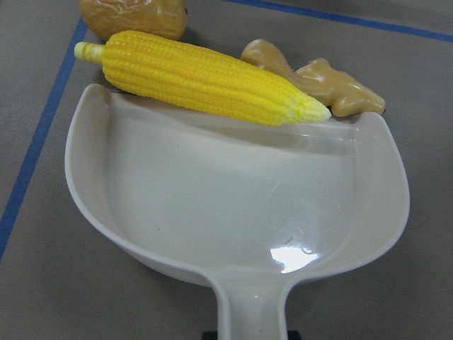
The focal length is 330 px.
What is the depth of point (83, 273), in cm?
22.9
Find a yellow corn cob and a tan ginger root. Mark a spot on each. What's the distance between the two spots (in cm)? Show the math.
Yellow corn cob: pixel (182, 74), depth ≈ 24.1 cm
Tan ginger root: pixel (335, 88), depth ≈ 27.7 cm
Difference across the image ≈ 12.4 cm
Depth difference = 27.7 − 24.1 = 3.6 cm
Straight-line distance = √(difference across the image² + depth difference²) = √(12.4² + 3.6²) = 12.9 cm
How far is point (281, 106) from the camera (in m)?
0.240
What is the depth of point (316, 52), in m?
0.325
